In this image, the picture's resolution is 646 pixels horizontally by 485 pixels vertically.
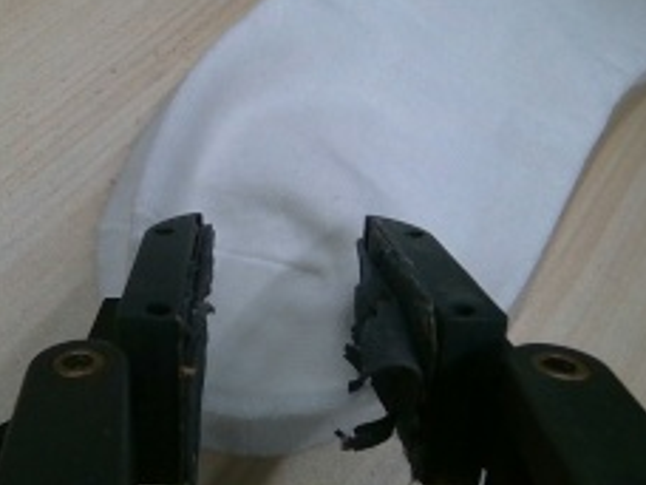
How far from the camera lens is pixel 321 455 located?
11.4cm

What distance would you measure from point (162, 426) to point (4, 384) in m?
0.05

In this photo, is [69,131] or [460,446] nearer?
[460,446]

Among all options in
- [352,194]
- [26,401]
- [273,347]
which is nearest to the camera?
[26,401]

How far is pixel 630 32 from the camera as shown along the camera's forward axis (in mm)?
186

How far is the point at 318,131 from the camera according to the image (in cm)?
13.7

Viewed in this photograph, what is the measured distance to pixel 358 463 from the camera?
116 millimetres

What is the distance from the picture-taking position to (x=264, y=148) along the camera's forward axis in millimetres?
126

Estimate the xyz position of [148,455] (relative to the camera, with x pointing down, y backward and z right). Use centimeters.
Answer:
(2.5, -6.9, -2.0)

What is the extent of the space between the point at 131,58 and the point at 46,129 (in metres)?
0.03

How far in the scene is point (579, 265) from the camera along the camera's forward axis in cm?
15.1

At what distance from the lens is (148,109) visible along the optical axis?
0.13m

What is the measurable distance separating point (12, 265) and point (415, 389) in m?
0.08

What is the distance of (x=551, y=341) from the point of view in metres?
0.14

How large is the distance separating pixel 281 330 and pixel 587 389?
49 mm

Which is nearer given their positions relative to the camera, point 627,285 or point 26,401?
point 26,401

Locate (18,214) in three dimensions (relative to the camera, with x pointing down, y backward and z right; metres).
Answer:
(-0.006, -0.114, -0.060)

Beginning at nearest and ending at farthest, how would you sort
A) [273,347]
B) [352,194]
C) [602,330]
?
[273,347], [352,194], [602,330]

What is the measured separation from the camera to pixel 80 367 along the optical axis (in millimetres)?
65

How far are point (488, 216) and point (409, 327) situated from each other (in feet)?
0.24

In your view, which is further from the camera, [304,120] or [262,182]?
[304,120]

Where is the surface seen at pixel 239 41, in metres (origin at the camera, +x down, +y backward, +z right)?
(-0.047, -0.141, -0.020)
